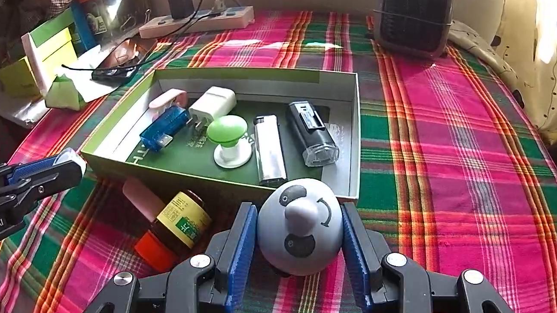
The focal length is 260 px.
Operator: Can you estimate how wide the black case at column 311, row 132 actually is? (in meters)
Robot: Around 0.024 m, I'd say.
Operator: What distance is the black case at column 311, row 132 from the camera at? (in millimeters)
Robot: It's about 214 mm away.
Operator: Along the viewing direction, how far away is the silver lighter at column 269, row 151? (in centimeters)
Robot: That's 21.6 cm.
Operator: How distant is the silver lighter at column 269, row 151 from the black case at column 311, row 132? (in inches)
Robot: The distance is about 1.5 in.
